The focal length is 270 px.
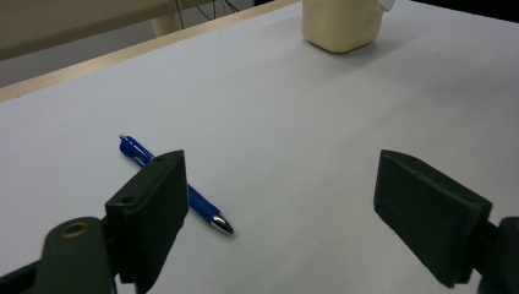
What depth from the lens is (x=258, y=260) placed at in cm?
16.7

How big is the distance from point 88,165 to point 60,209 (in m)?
0.04

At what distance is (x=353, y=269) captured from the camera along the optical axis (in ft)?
0.52

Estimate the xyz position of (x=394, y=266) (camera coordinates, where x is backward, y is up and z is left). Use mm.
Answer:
(-159, -72, -82)

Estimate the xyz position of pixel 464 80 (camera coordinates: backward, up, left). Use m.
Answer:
(-0.292, 0.074, -0.227)

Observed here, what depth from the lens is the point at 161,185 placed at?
0.251 feet

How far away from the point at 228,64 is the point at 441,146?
25.6 cm

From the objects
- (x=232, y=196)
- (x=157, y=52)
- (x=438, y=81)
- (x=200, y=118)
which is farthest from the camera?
(x=157, y=52)

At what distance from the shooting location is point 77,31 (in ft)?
4.51

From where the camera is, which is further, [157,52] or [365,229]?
[157,52]

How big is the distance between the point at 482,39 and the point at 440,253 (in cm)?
41.8

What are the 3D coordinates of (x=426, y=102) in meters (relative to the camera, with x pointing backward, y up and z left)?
(-0.269, 0.046, -0.170)

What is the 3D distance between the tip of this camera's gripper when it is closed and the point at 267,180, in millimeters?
100

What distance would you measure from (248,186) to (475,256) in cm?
15.4

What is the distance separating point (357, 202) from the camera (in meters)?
0.19

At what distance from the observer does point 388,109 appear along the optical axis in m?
0.26

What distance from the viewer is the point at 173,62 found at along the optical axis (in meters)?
0.36

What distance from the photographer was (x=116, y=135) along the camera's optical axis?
261mm

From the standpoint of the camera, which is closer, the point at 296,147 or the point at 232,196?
the point at 232,196

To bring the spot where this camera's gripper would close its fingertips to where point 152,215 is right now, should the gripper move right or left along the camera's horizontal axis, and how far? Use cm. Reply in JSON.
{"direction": "left", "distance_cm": 3.8}

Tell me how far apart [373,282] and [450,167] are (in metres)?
0.12

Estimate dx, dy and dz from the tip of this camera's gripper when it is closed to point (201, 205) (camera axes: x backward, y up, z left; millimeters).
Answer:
(-74, -33, 50)

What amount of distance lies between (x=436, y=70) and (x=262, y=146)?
235 millimetres

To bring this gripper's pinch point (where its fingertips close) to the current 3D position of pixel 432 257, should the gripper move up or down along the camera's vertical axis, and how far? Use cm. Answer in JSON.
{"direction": "down", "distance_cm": 2.4}

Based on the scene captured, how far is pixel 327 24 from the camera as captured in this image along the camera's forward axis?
323mm

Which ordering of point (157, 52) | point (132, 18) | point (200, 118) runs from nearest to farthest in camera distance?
point (200, 118) < point (157, 52) < point (132, 18)

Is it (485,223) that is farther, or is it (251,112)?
(251,112)
